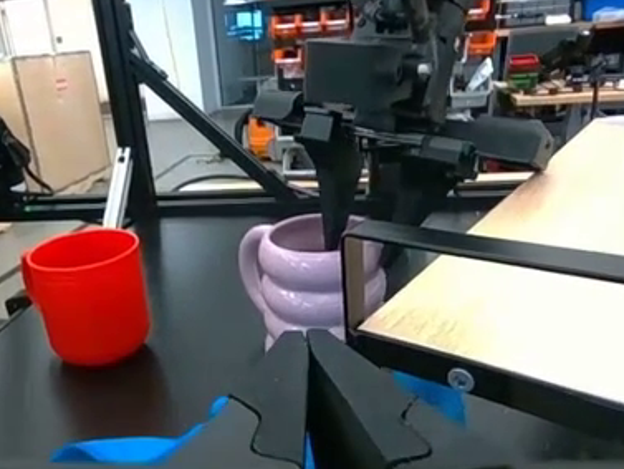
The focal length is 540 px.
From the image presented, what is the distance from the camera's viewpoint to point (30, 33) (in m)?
4.25

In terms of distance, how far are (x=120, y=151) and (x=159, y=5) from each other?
4331 mm

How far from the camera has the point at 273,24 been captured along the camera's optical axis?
80.50 inches

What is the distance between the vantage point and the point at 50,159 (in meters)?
3.32

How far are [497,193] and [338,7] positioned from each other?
1479 millimetres

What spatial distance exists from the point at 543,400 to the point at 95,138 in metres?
3.89

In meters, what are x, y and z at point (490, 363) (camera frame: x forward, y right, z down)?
(0.151, 0.048, 0.036)

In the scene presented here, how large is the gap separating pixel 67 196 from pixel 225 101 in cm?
414.5

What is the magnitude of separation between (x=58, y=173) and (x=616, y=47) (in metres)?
3.45

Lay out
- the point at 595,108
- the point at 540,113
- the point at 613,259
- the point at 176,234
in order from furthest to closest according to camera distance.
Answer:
the point at 540,113 → the point at 595,108 → the point at 176,234 → the point at 613,259

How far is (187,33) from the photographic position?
4.58 m

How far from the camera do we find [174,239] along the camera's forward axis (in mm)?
671

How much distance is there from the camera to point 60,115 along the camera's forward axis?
3.37 meters

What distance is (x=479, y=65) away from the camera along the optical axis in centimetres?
204.8

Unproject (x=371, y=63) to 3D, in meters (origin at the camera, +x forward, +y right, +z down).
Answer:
(0.279, 0.029, -0.086)

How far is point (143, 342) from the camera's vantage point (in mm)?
444

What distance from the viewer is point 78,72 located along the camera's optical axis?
347.7cm

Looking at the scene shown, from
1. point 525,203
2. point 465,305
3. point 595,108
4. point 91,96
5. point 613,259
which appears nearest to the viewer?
point 613,259

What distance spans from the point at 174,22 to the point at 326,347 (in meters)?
4.96

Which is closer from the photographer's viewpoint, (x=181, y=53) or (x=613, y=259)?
(x=613, y=259)

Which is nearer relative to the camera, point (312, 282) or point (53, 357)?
point (312, 282)

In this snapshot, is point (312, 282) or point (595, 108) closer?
point (312, 282)

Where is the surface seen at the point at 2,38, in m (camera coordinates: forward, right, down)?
(4.238, -2.590, -1.640)
